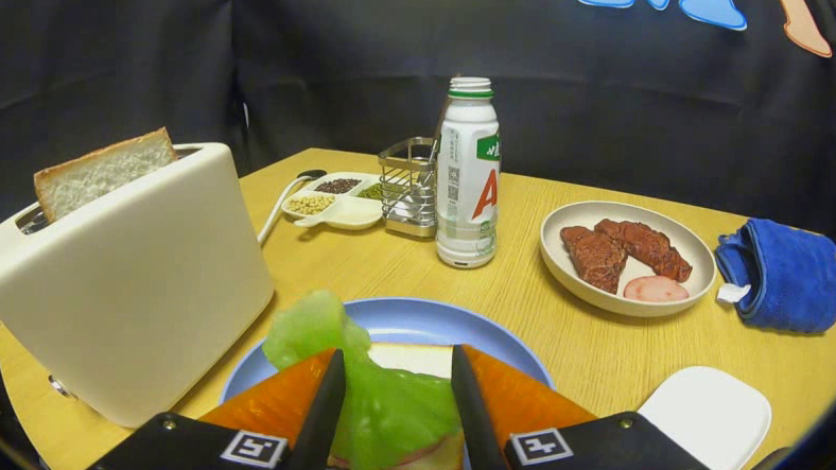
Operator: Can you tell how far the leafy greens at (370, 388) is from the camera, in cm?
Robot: 12 centimeters
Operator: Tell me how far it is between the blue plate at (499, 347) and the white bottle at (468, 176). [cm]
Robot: 17 centimeters
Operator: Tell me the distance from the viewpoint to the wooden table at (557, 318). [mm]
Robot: 277 millimeters
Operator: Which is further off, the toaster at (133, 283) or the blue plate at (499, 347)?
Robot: the blue plate
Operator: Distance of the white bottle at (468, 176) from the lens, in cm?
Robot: 31 centimeters
